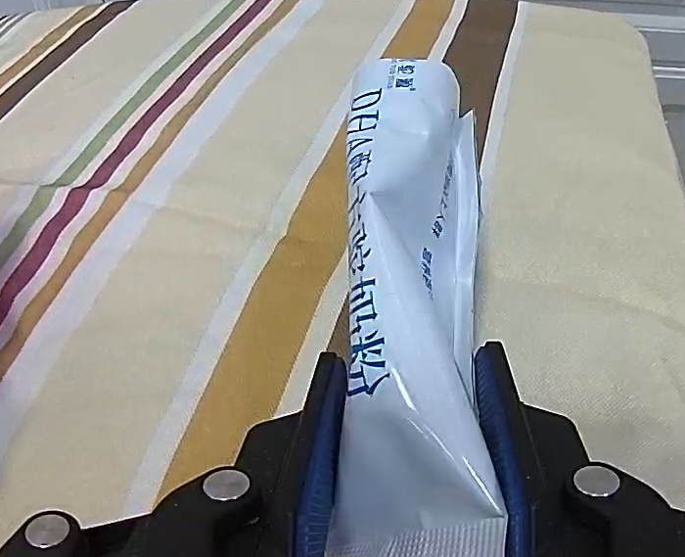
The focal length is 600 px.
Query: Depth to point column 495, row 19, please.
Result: about 300 millimeters
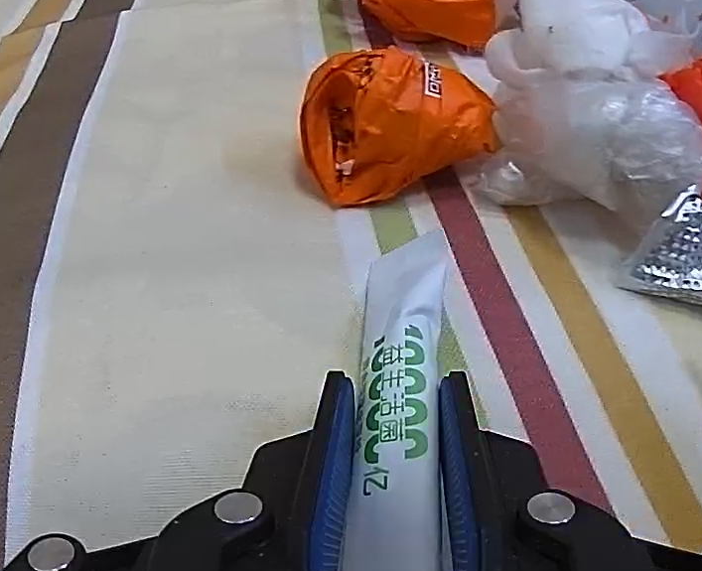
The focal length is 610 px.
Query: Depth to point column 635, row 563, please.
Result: about 64 millimeters
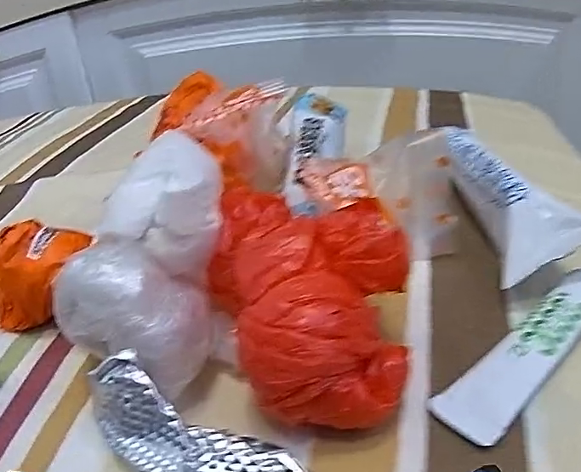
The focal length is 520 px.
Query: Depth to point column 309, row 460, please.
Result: about 131 millimeters
